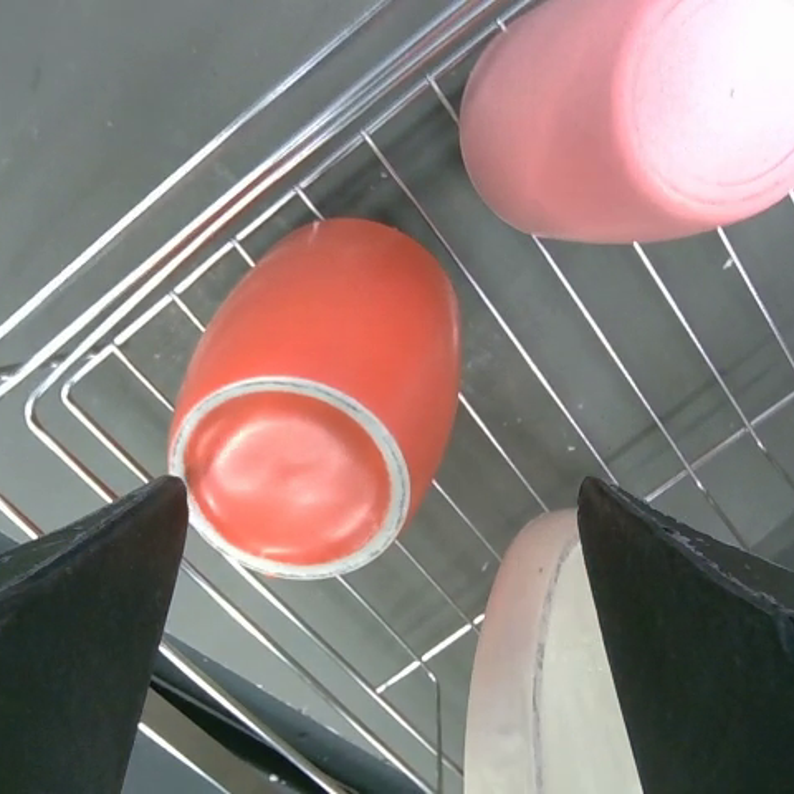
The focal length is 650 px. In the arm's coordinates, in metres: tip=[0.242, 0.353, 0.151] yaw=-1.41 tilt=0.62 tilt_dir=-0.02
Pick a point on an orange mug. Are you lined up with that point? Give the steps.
Orange mug: pixel (316, 396)
Spot straight below the gripper: (381, 488)
Error right in the picture ≈ -0.015 m
Error up in the picture ≈ 0.023 m
Picture right, in the arm's axes = (cos(yaw), sin(yaw)) = (cos(-1.41), sin(-1.41)) = (0.160, -0.987)
Picture up, in the arm's axes = (-sin(yaw), cos(yaw)) = (0.987, 0.160)
Move = error right · picture right + error up · picture up = -0.015 · (0.160, -0.987) + 0.023 · (0.987, 0.160) = (0.020, 0.018) m
New position = tip + move = (0.242, 0.353) + (0.020, 0.018) = (0.262, 0.371) m
Length of the move = √(0.020² + 0.018²) = 0.027 m
Lined up (within 0.02 m)? 0.027 ≥ 0.02, so no
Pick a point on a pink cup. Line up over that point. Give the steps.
Pink cup: pixel (647, 108)
Spot straight below the gripper: (381, 488)
Error right in the picture ≈ 0.053 m
Error up in the picture ≈ 0.083 m
Picture right, in the arm's axes = (cos(yaw), sin(yaw)) = (cos(-1.41), sin(-1.41)) = (0.160, -0.987)
Picture up, in the arm's axes = (-sin(yaw), cos(yaw)) = (0.987, 0.160)
Move = error right · picture right + error up · picture up = 0.053 · (0.160, -0.987) + 0.083 · (0.987, 0.160) = (0.090, -0.039) m
New position = tip + move = (0.242, 0.353) + (0.090, -0.039) = (0.332, 0.314) m
Length of the move = √(0.090² + (-0.039)²) = 0.098 m
Lined up already (within 0.02 m)? 0.098 ≥ 0.02, so no
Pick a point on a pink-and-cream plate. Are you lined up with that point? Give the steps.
Pink-and-cream plate: pixel (548, 660)
Spot straight below the gripper: (381, 488)
Error right in the picture ≈ 0.048 m
Error up in the picture ≈ -0.057 m
Picture right, in the arm's axes = (cos(yaw), sin(yaw)) = (cos(-1.41), sin(-1.41)) = (0.160, -0.987)
Picture up, in the arm's axes = (-sin(yaw), cos(yaw)) = (0.987, 0.160)
Move = error right · picture right + error up · picture up = 0.048 · (0.160, -0.987) + (-0.057) · (0.987, 0.160) = (-0.049, -0.056) m
New position = tip + move = (0.242, 0.353) + (-0.049, -0.056) = (0.193, 0.297) m
Length of the move = √((-0.049)² + (-0.056)²) = 0.074 m
Lined up (within 0.02 m)? 0.074 ≥ 0.02, so no
